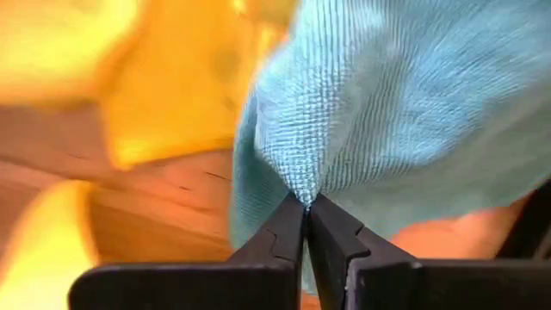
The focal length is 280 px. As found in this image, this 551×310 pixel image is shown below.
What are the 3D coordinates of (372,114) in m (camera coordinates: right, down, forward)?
(0.043, -0.019, 0.131)

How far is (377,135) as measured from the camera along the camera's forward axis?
13.4cm

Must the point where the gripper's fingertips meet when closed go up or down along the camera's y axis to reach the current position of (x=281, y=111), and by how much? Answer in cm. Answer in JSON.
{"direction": "up", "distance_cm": 3.5}

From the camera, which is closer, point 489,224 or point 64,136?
point 64,136

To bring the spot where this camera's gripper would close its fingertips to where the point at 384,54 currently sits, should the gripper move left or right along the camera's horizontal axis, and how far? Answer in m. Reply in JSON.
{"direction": "right", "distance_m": 0.036}

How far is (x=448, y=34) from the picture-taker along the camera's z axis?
0.14 metres

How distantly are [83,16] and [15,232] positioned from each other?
0.408 feet

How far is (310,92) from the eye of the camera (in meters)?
0.10

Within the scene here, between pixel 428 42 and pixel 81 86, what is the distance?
0.16 m

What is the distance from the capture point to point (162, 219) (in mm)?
160

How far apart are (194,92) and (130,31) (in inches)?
1.44

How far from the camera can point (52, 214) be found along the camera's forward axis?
0.13m

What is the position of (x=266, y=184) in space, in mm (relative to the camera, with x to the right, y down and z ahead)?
(-7, 14, 135)

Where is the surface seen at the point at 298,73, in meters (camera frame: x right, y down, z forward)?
(0.007, -0.031, 0.107)

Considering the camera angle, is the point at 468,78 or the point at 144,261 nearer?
the point at 468,78

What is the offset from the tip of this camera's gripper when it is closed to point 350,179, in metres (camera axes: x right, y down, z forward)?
(0.023, -0.007, 0.026)

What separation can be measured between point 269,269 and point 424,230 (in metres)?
0.19

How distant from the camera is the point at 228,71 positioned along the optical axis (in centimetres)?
13.9

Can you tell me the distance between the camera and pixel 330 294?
0.245 ft

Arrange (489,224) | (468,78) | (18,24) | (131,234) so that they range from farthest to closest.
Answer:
(489,224), (131,234), (468,78), (18,24)

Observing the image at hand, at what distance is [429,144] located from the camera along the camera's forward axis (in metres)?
0.14

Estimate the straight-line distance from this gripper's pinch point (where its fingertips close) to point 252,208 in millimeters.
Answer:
40

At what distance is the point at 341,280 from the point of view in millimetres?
65

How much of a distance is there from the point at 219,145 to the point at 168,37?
58 mm

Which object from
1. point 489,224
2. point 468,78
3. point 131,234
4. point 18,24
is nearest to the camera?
point 18,24

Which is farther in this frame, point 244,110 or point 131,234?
point 131,234

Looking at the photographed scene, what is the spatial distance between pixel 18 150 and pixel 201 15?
0.381 ft
